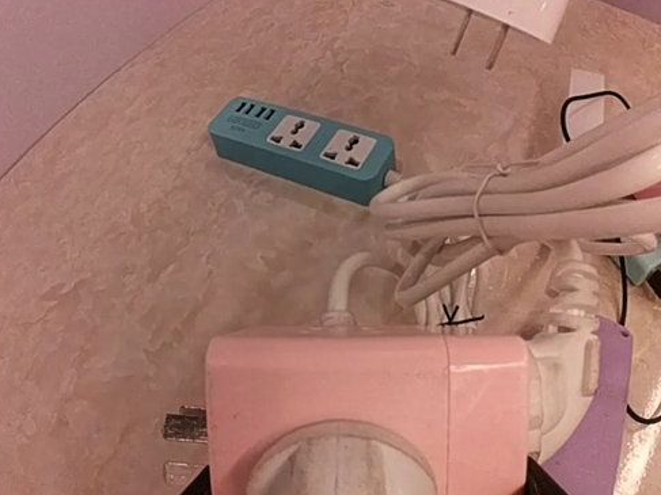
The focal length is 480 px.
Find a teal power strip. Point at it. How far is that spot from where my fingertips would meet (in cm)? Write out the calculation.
Where the fingertips would meet: at (367, 484), depth ≈ 9.4 cm
Teal power strip: at (319, 152), depth ≈ 36.1 cm
Ahead = object depth - fingertip depth = 36.1 - 9.4 = 26.7 cm
Right of the fingertips ≈ -3.3 cm
Down from the fingertips ≈ -12.3 cm
Distance = √(ahead² + right² + down²) = √(26.7² + (-3.3)² + (-12.3)²) = 29.6 cm
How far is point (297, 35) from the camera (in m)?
0.51
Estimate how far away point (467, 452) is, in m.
0.08
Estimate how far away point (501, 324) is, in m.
0.31
